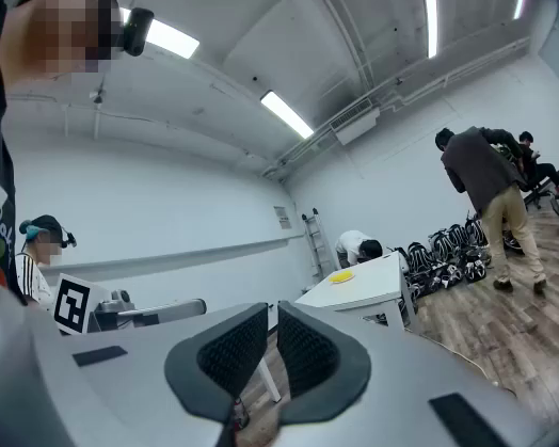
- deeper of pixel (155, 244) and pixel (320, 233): Pixel (320, 233)
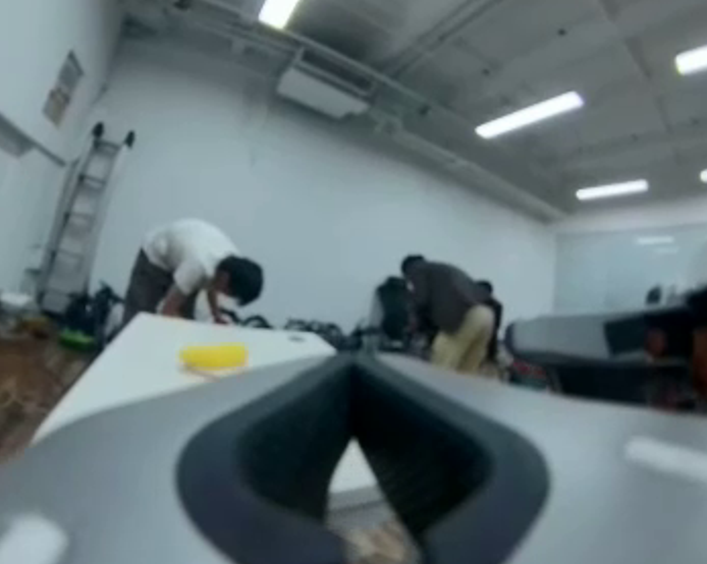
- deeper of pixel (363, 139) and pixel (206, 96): Pixel (363, 139)
